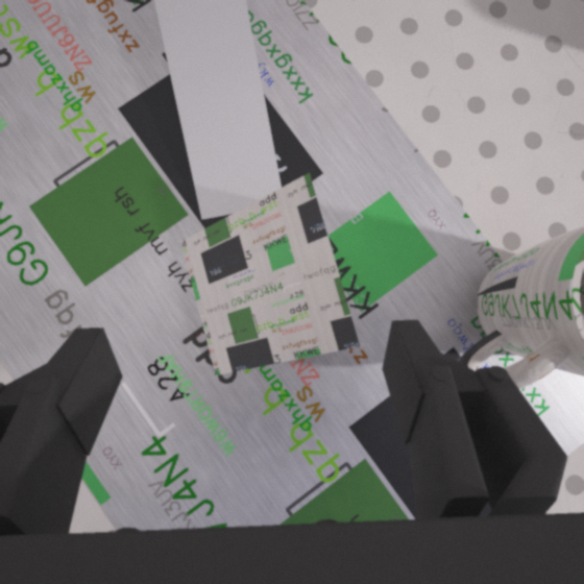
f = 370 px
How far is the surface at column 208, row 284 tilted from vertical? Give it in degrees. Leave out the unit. 54
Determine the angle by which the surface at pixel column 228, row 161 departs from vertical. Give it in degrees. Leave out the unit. 79
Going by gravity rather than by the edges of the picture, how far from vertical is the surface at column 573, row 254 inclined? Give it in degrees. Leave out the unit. 0
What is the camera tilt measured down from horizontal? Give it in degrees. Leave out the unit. 86
